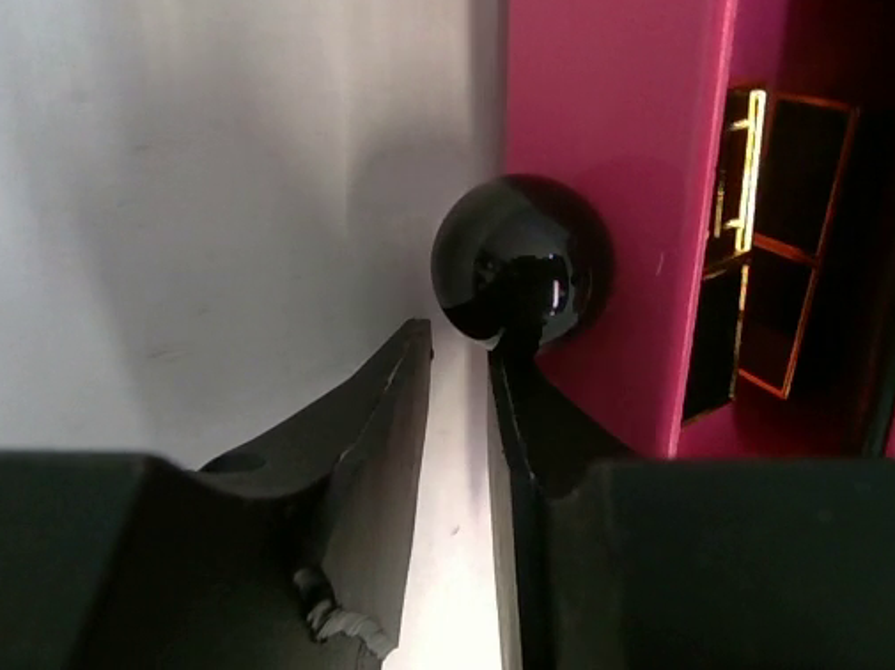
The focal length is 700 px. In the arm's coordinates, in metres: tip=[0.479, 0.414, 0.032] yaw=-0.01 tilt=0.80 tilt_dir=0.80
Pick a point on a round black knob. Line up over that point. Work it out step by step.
Round black knob: pixel (520, 254)
Spot straight below the gripper: (445, 324)
Gap right in the image ≈ -0.009 m, ignoring height (the point only appears right of the landing spot because of the viewpoint)
Gap up in the image ≈ 0.029 m
Image right, in the arm's axes = (cos(yaw), sin(yaw)) = (cos(-0.01), sin(-0.01)) = (1.000, -0.010)
Image up, in the arm's axes = (-sin(yaw), cos(yaw)) = (0.010, 1.000)
Move = gap right · image right + gap up · image up = -0.009 · (1.000, -0.010) + 0.029 · (0.010, 1.000) = (-0.009, 0.029) m
Target = tip + move = (0.479, 0.414) + (-0.009, 0.029) = (0.470, 0.443) m
Length of the move = √((-0.009)² + 0.029²) = 0.030 m
Lined up already (within 0.02 m)? 0.030 ≥ 0.02, so no
